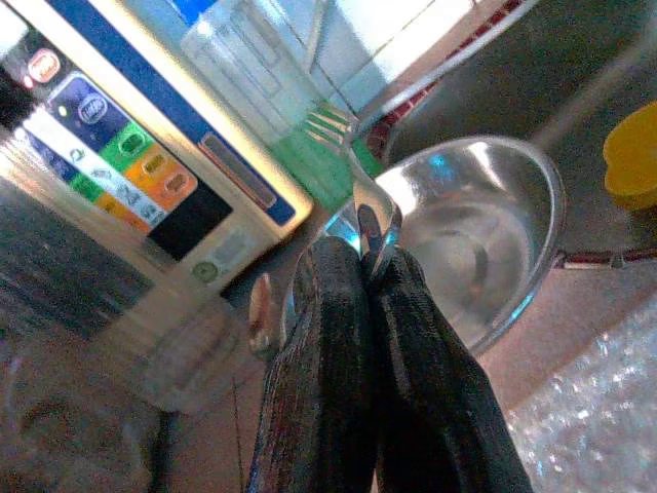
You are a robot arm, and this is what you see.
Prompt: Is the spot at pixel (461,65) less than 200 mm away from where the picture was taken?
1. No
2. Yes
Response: 1. No

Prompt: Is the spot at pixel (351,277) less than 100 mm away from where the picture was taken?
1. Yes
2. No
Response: 1. Yes

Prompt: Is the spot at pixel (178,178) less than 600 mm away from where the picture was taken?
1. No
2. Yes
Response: 2. Yes

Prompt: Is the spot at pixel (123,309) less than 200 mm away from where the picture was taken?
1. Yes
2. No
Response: 2. No

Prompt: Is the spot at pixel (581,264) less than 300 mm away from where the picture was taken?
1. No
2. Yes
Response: 2. Yes

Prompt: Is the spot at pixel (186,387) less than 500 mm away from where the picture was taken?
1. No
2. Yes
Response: 2. Yes

